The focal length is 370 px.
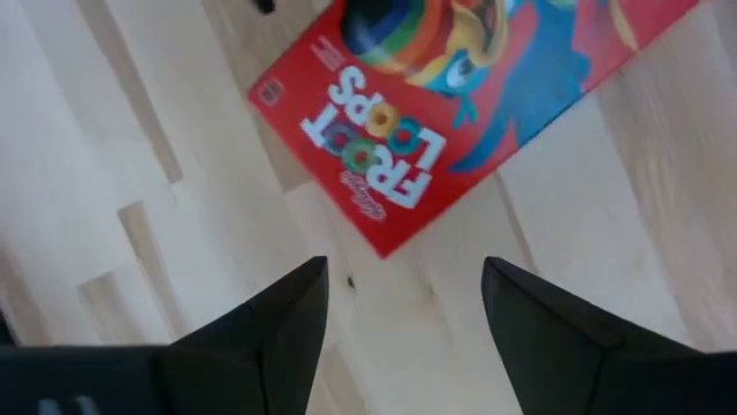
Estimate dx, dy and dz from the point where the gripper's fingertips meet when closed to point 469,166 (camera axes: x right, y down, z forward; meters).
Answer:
(0.020, -0.033, 0.008)

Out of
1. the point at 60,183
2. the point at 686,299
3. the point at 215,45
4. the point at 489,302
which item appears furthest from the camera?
the point at 60,183

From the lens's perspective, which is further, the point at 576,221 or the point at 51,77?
the point at 51,77

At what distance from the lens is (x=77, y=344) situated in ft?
0.670

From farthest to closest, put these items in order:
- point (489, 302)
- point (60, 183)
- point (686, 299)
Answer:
point (60, 183), point (686, 299), point (489, 302)

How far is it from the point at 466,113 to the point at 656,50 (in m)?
0.084

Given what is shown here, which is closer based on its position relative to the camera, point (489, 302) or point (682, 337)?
point (489, 302)

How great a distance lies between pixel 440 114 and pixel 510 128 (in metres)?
0.022

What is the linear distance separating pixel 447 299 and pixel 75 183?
0.197 m

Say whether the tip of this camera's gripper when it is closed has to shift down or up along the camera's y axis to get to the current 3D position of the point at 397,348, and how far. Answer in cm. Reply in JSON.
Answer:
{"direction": "down", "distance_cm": 4.4}

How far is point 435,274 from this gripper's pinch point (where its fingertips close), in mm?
56

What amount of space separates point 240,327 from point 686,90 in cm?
16.9

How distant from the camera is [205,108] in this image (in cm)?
17.3

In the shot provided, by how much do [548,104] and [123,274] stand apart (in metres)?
0.211

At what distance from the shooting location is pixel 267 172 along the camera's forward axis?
0.171m

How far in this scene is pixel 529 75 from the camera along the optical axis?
107 millimetres

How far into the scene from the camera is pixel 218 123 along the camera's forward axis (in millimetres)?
172

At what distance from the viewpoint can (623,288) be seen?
147mm

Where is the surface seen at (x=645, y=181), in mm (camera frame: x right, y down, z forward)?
(106, -11, 141)

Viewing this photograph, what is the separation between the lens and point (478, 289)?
0.159 metres

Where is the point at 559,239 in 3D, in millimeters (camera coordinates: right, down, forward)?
(76, 11, 150)

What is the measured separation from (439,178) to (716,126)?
108mm

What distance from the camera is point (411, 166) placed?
0.396ft

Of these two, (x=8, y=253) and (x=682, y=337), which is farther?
(x=8, y=253)

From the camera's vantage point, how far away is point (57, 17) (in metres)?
0.181

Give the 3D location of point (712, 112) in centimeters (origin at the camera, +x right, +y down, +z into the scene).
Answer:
(12.5, -3.6, 13.4)

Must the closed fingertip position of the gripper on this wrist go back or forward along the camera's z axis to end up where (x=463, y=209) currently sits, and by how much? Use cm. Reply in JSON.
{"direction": "forward", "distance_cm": 4.7}
